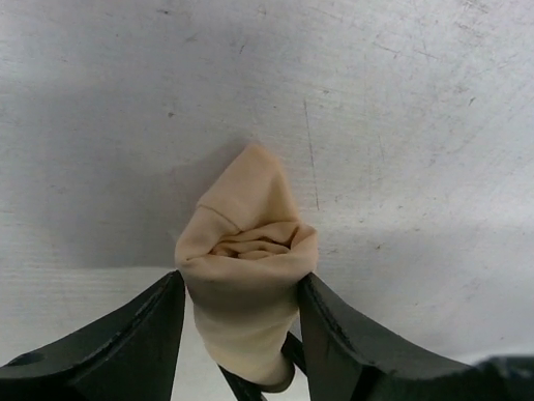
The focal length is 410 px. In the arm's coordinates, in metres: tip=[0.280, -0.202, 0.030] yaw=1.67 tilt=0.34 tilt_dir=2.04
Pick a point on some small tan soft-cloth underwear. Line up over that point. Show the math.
Small tan soft-cloth underwear: at (245, 248)
Spot straight below the gripper: (242, 279)
Gap right in the image ~ 0.000 m
Gap up in the image ~ 0.018 m
Image right, in the arm's axes = (cos(yaw), sin(yaw)) = (cos(1.67), sin(1.67)) = (-0.099, 0.995)
Image up, in the arm's axes = (-sin(yaw), cos(yaw)) = (-0.995, -0.099)
Move = gap right * image right + gap up * image up = 0.000 * (-0.099, 0.995) + 0.018 * (-0.995, -0.099) = (-0.018, -0.002) m
New position = tip + move = (0.280, -0.202) + (-0.018, -0.002) = (0.262, -0.204) m
Distance to move = sqrt((-0.018)**2 + (-0.002)**2) = 0.018 m
Lined up before moving (within 0.02 m)? 0.018 < 0.02, so yes
